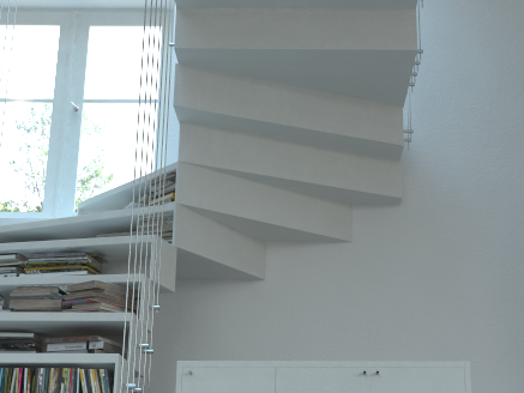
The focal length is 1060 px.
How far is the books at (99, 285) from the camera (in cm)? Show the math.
Opposite edges: (66, 286), (127, 289)
Actual size ≈ 23.0 cm
Size in the image = √((127 − 66)² + (289 − 286)²) = 61 px
Distance = focal length × actual size / size in the image = 1060 × 23.0 / 61 = 399.7 cm
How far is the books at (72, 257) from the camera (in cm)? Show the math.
Opposite edges: (28, 255), (106, 261)
Actual size ≈ 31.5 cm
Size in the image = √((106 − 28)² + (261 − 255)²) = 78 px
Distance = focal length × actual size / size in the image = 1060 × 31.5 / 78 = 428.1 cm
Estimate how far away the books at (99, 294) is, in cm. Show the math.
Opposite edges: (66, 291), (126, 294)
Actual size ≈ 22.6 cm
Size in the image = √((126 − 66)² + (294 − 291)²) = 60 px
Distance = focal length × actual size / size in the image = 1060 × 22.6 / 60 = 399.3 cm
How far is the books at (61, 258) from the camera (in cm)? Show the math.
Opposite edges: (28, 256), (104, 261)
Actual size ≈ 30.6 cm
Size in the image = √((104 − 28)² + (261 − 256)²) = 76 px
Distance = focal length × actual size / size in the image = 1060 × 30.6 / 76 = 426.8 cm
